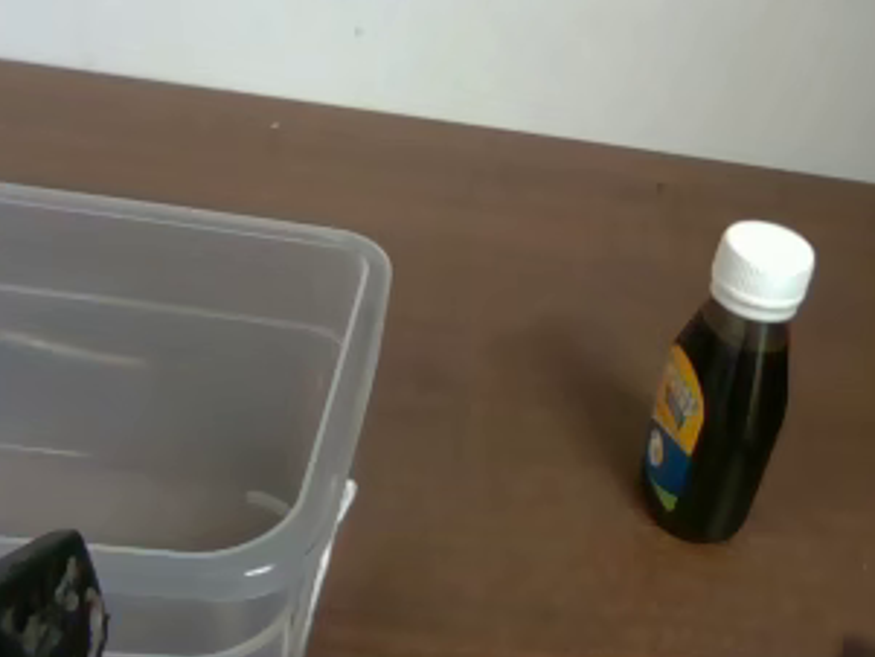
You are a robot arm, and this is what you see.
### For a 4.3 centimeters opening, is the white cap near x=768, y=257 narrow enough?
Yes

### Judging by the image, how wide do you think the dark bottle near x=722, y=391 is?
3.9 centimeters

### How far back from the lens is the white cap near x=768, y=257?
29.4 centimeters

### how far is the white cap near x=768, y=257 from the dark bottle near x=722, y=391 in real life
4.8 centimeters

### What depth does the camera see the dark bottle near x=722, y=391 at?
30.8 centimeters

